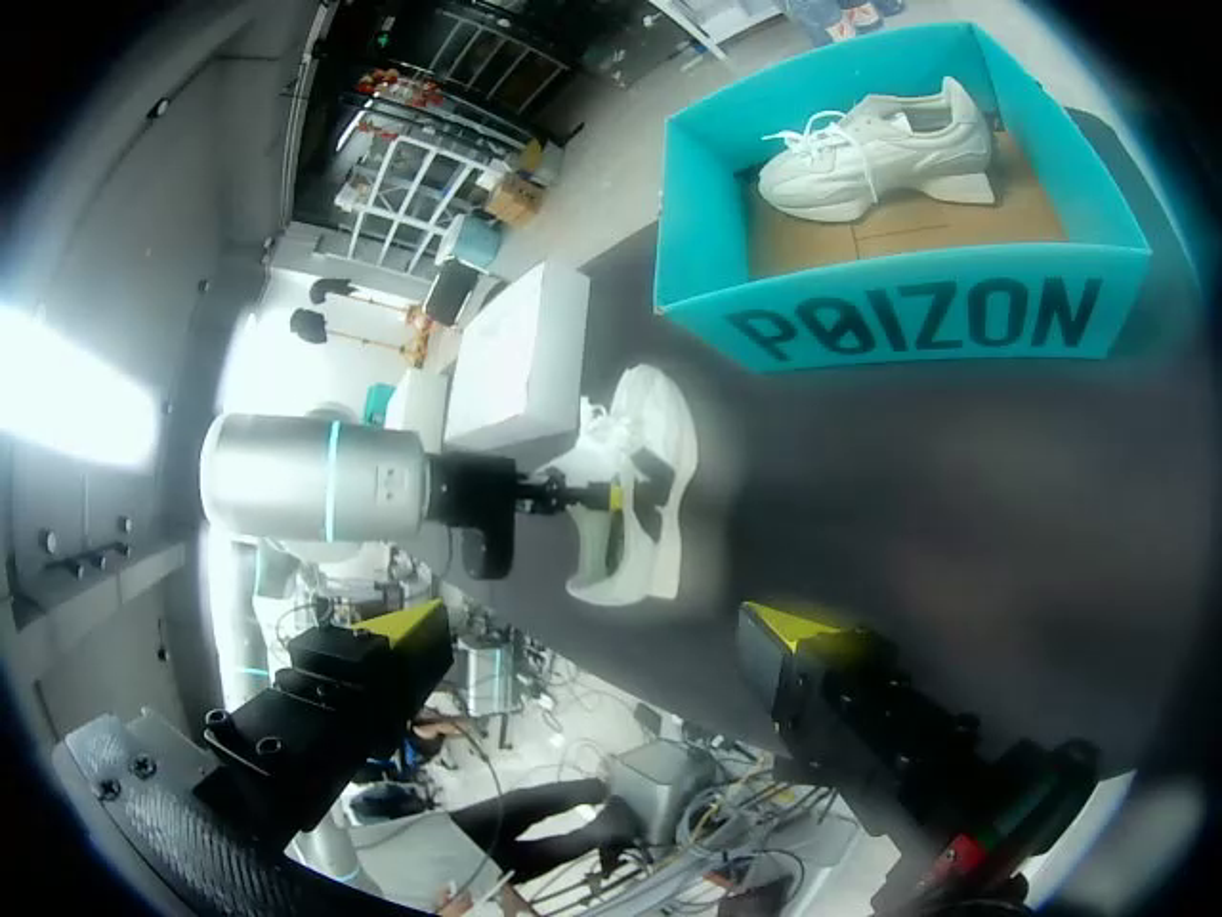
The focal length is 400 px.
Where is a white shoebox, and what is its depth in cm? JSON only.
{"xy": [516, 392], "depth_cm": 61.9}
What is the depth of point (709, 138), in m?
0.36
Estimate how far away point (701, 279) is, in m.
0.35
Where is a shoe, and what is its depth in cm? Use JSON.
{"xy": [634, 447], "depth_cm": 43.7}
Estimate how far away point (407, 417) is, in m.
1.18
